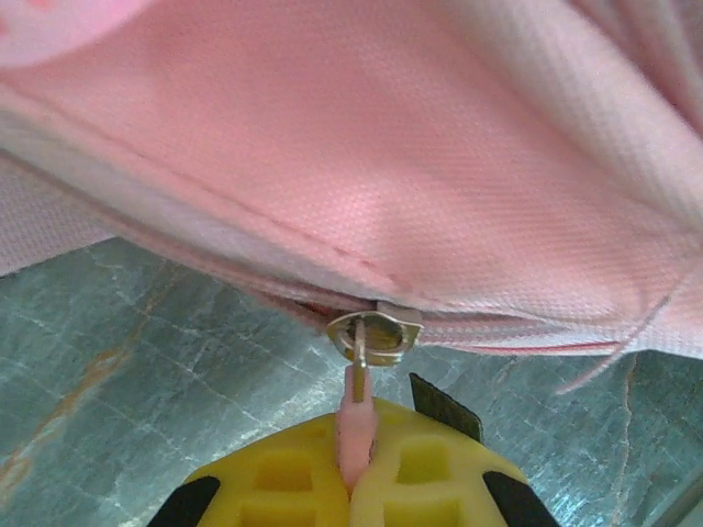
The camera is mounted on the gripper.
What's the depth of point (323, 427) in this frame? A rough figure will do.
3 inches
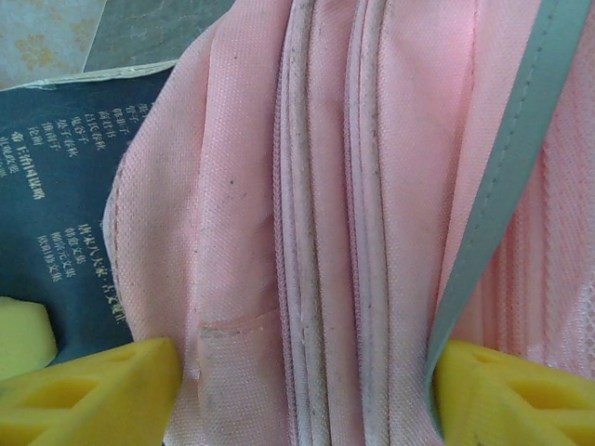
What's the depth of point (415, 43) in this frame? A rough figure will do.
3 inches
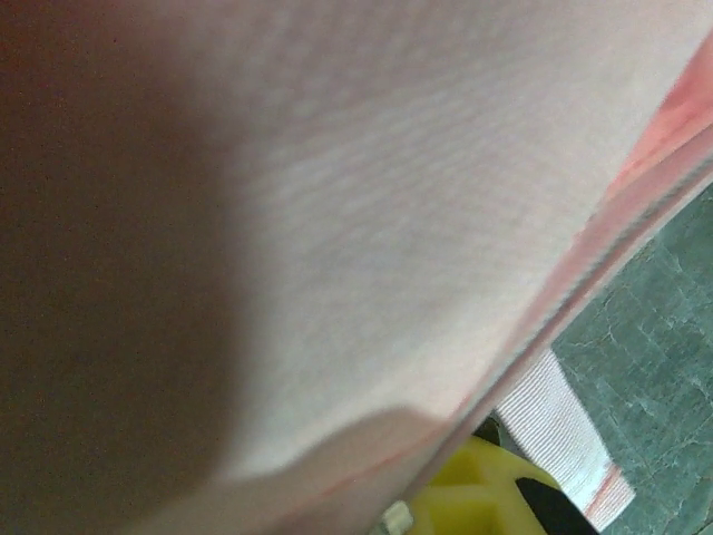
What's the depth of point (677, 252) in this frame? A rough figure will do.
6 inches
